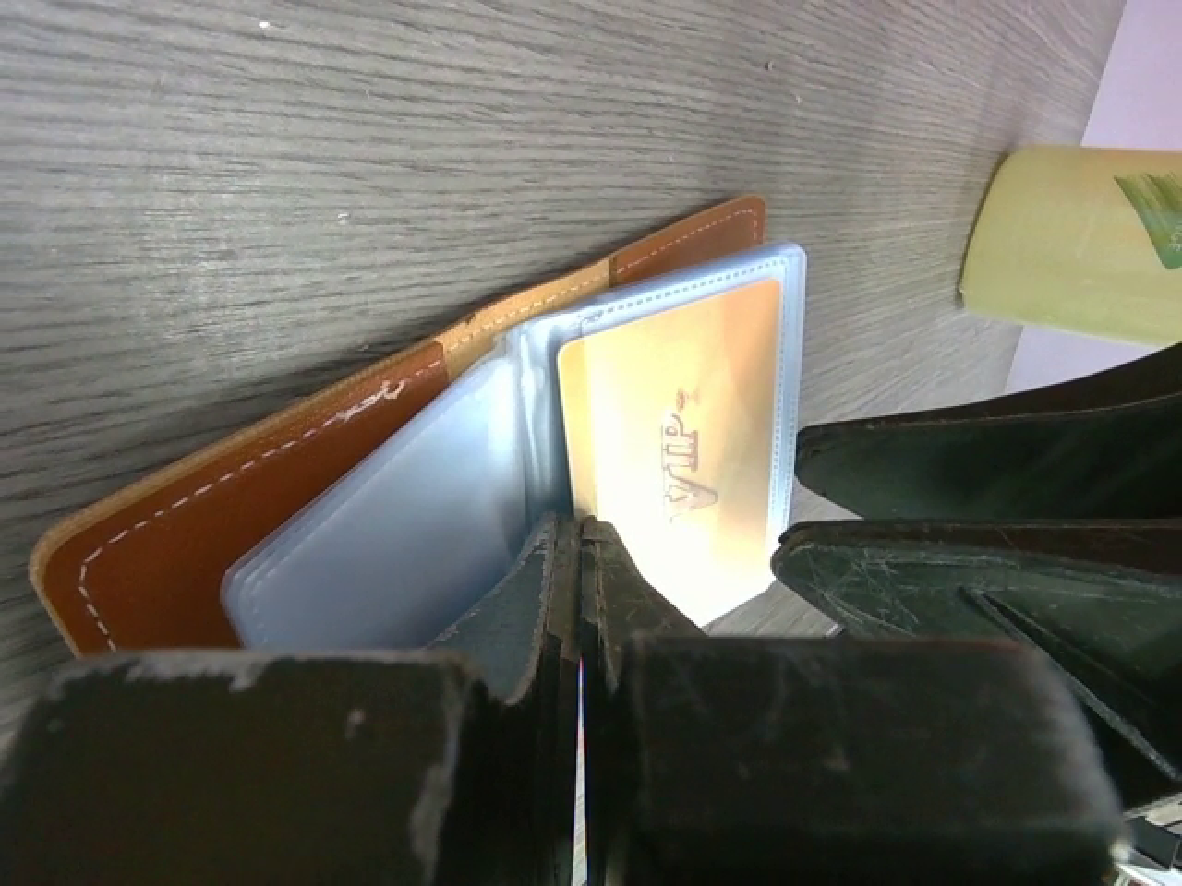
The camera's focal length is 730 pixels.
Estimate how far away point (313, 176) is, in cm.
9.3
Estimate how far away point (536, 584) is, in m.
0.103
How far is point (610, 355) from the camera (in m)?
0.133
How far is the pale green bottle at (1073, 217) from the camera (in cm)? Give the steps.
Physical size ≈ 8.5 cm
Endpoints: (1069, 333), (1077, 146)
Apparent size = √((1077 − 1069)² + (333 − 146)²) = 187 px
Depth = focal length × physical size / apparent size = 730 × 8.5 / 187 = 33.2 cm
